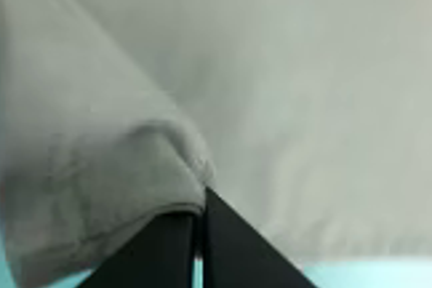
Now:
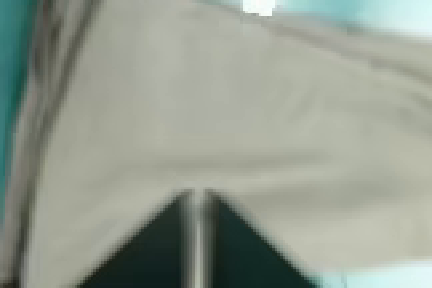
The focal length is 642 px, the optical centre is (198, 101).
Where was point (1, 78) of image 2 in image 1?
out of view
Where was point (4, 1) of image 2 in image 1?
out of view
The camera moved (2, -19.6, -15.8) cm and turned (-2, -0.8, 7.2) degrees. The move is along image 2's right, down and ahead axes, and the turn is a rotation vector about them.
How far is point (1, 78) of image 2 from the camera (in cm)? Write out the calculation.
Match in image 1: out of view, so can't triangulate
Estimated depth ≈ 27.3 cm
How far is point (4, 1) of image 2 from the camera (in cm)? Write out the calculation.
Match in image 1: out of view, so can't triangulate
Estimated depth ≈ 26.4 cm
